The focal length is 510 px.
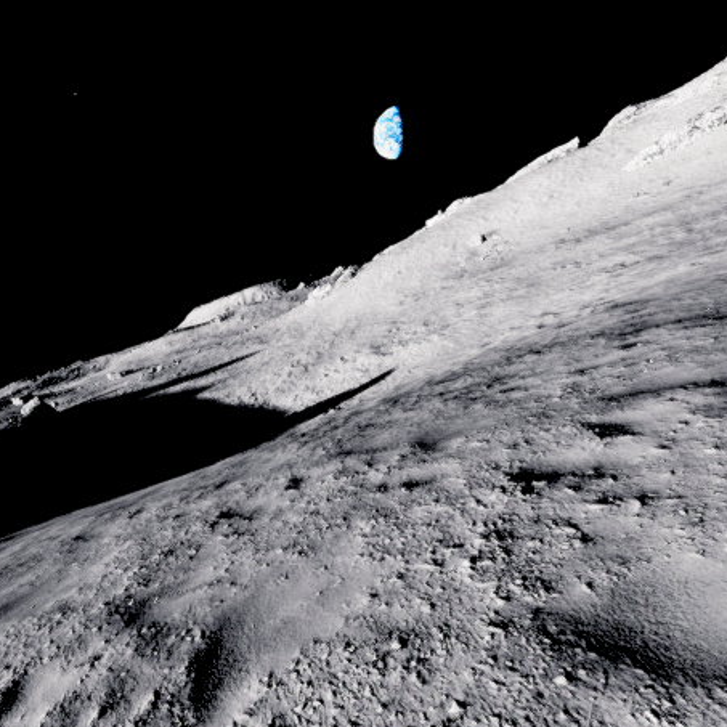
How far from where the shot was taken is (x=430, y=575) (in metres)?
3.71

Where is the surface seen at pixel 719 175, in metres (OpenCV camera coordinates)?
(30.61, -16.18, 47.81)

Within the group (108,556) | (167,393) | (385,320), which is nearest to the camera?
(108,556)

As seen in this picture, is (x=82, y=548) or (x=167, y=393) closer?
(x=82, y=548)

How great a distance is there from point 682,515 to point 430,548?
5.62 feet

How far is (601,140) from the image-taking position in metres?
76.7

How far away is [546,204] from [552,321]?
53.4 meters

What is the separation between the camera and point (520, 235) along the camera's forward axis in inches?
2572

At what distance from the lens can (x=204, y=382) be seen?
72639mm

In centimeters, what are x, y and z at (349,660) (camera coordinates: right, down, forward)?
(-10, 178, 302)

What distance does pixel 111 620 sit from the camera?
460 centimetres

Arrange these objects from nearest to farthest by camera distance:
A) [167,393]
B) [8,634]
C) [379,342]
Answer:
1. [8,634]
2. [379,342]
3. [167,393]

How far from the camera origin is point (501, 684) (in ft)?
8.23

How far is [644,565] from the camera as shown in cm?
306

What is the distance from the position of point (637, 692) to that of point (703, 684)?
0.82ft

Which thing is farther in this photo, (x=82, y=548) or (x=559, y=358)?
(x=559, y=358)

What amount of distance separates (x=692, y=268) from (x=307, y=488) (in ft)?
51.6

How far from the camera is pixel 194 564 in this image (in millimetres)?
5378

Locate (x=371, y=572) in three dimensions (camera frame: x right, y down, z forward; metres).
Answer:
(0.05, 1.65, 4.02)

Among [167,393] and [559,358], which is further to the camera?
[167,393]

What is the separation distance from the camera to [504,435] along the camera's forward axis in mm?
6117

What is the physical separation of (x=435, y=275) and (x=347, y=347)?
2194 cm

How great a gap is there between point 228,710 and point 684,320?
9121mm
